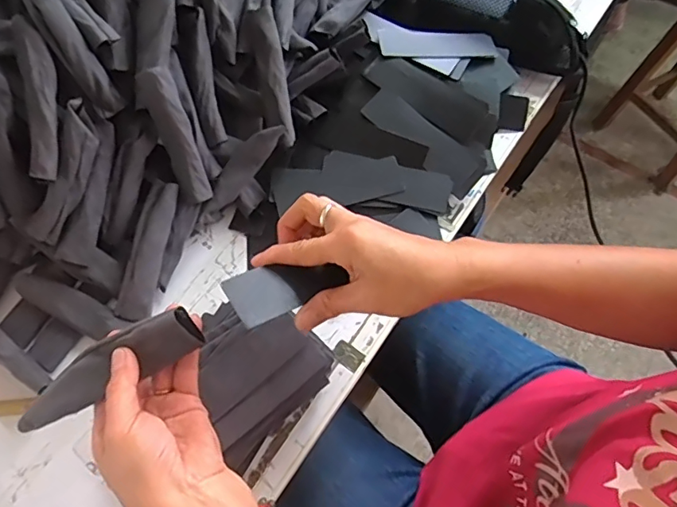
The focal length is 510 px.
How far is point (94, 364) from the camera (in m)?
0.359
